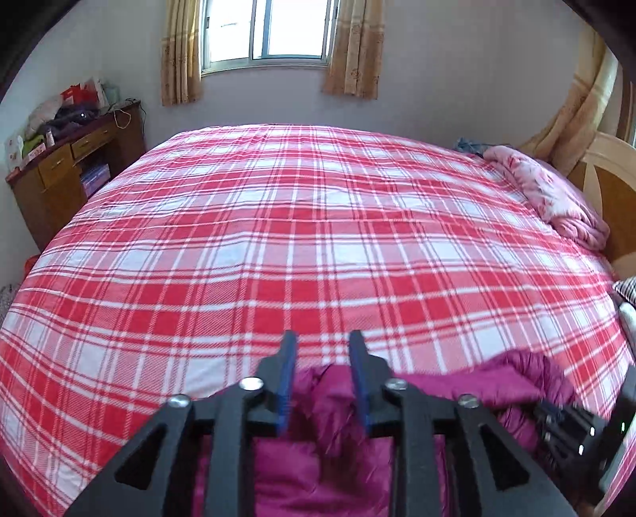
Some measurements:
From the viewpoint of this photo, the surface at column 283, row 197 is 46.1cm away.
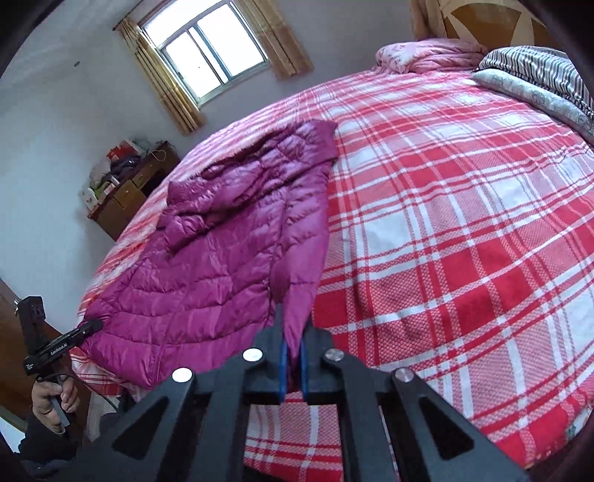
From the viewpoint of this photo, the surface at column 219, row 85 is 196.5cm away.
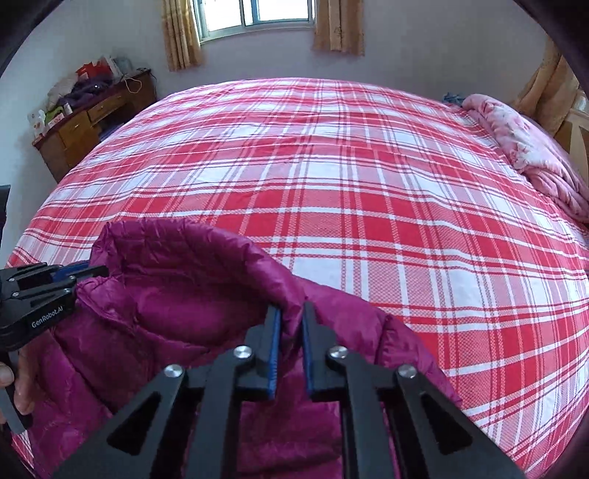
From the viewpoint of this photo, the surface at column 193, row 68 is 140.0cm away.
